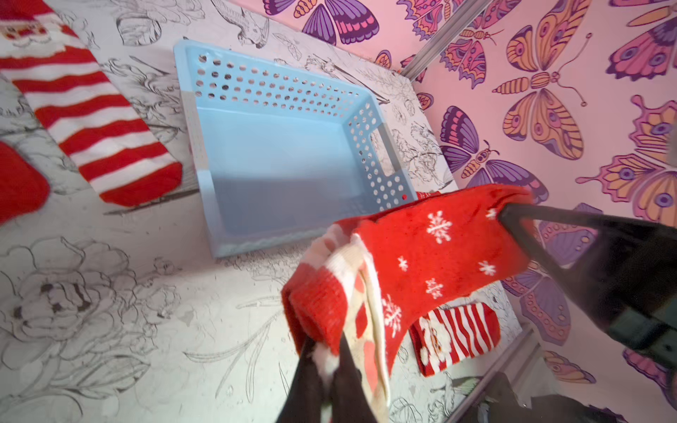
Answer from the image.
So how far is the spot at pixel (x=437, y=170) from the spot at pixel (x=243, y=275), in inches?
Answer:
21.6 in.
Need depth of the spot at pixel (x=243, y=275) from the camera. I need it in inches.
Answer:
10.5 in.
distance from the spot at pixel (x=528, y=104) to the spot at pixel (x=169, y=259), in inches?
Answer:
29.0 in.
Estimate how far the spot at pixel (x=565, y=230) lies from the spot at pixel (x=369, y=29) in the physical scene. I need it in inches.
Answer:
24.6 in.
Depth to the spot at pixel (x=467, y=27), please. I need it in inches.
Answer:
24.8 in.
